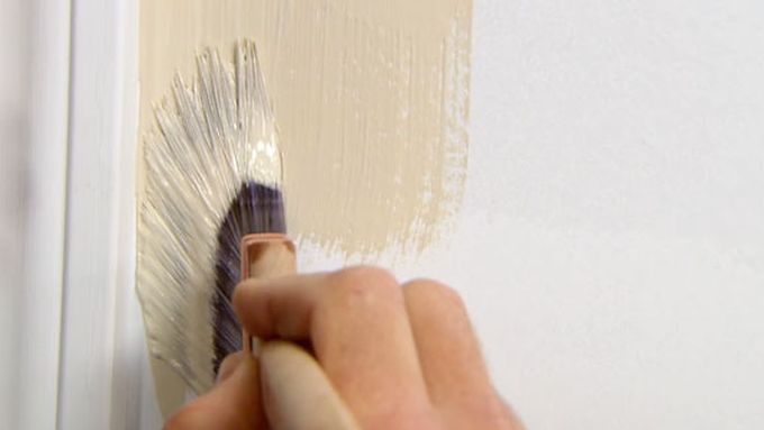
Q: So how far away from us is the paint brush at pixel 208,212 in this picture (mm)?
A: Depth: 331 millimetres.
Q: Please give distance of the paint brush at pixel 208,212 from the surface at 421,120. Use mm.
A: About 66 millimetres.
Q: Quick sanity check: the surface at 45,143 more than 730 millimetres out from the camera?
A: Nope.
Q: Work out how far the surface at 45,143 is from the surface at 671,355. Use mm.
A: About 187 millimetres, straight-line.
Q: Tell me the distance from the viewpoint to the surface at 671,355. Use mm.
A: Approximately 351 millimetres.
